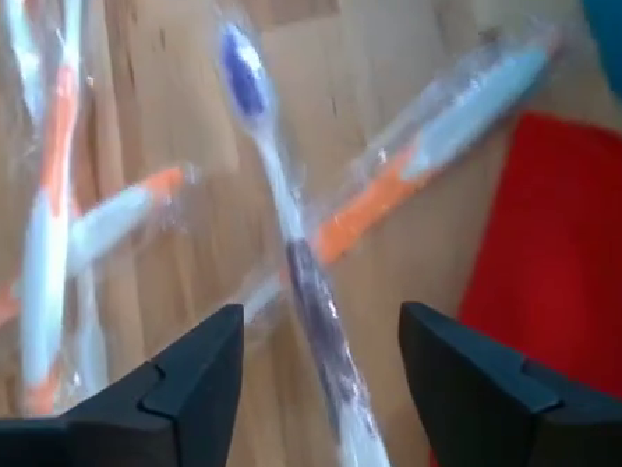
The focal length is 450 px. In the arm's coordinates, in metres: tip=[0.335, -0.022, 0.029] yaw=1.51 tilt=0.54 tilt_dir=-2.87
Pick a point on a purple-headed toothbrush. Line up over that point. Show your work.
Purple-headed toothbrush: pixel (310, 286)
Spot straight below the gripper: (341, 315)
Error right in the picture ≈ -0.010 m
Error up in the picture ≈ 0.008 m
Picture right, in the arm's axes = (cos(yaw), sin(yaw)) = (cos(1.51), sin(1.51)) = (0.061, 0.998)
Picture up, in the arm's axes = (-sin(yaw), cos(yaw)) = (-0.998, 0.061)
Move = error right · picture right + error up · picture up = -0.010 · (0.061, 0.998) + 0.008 · (-0.998, 0.061) = (-0.009, -0.009) m
Target = tip + move = (0.335, -0.022) + (-0.009, -0.009) = (0.326, -0.031) m
Distance to move = √((-0.009)² + (-0.009)²) = 0.013 m
Lined up to begin with (within 0.02 m)? 0.013 < 0.02, so yes
